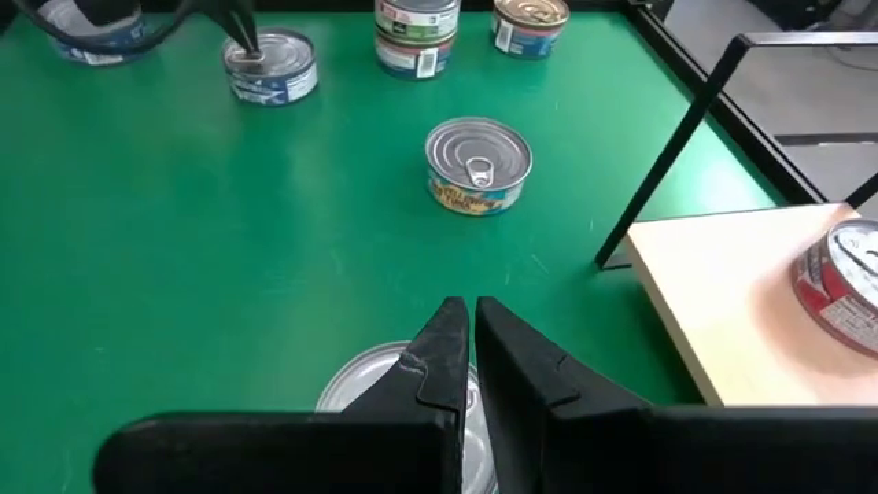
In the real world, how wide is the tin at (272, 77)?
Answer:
About 82 mm.
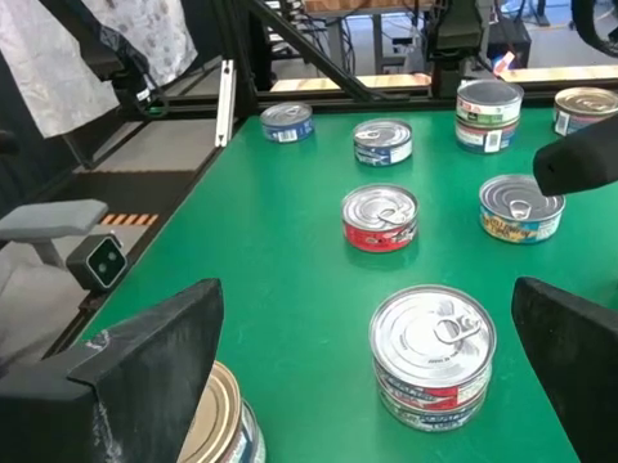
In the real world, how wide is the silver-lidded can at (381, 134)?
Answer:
About 80 mm.
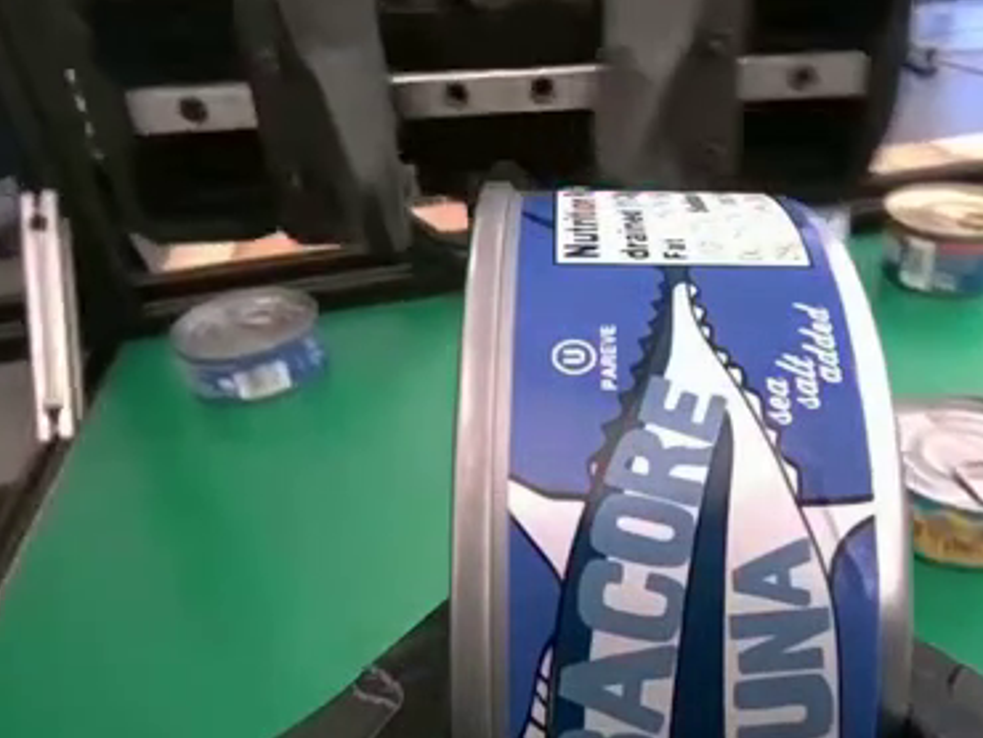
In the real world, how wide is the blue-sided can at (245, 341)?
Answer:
About 78 mm.
